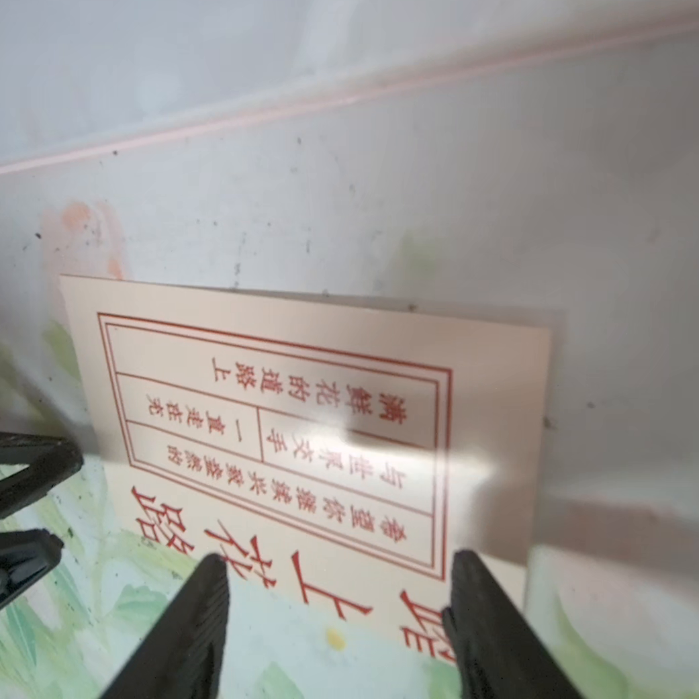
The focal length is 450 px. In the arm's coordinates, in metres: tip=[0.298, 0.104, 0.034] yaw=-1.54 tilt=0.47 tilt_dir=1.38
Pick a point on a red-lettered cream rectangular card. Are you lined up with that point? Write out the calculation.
Red-lettered cream rectangular card: at (319, 442)
Spot straight below the gripper: (384, 492)
Gap right in the picture ≈ -0.019 m
Gap up in the picture ≈ 0.009 m
Picture right, in the arm's axes = (cos(yaw), sin(yaw)) = (cos(-1.54), sin(-1.54)) = (0.031, -1.000)
Picture up, in the arm's axes = (-sin(yaw), cos(yaw)) = (1.000, 0.031)
Move = gap right × picture right + gap up × picture up = -0.019 × (0.031, -1.000) + 0.009 × (1.000, 0.031) = (0.008, 0.019) m
New position = tip + move = (0.298, 0.104) + (0.008, 0.019) = (0.306, 0.123) m
Distance to move = √(0.008² + 0.019²) = 0.021 m
Lined up (within 0.02 m)? 0.021 ≥ 0.02, so no
